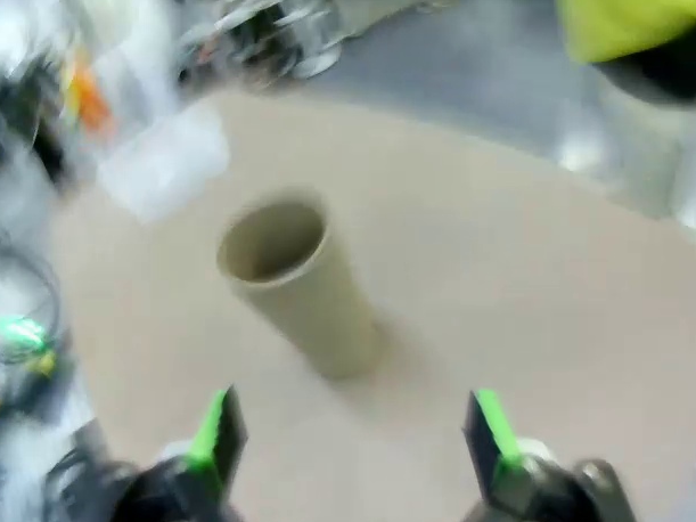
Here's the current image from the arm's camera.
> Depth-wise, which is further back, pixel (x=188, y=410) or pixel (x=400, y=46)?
pixel (x=400, y=46)
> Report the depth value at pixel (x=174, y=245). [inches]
22.1
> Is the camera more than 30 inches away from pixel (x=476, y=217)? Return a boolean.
false
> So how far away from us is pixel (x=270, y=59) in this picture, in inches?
106.0
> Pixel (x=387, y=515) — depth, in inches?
10.8
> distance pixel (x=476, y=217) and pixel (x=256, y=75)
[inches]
107.1
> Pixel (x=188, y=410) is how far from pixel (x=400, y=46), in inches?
115.1
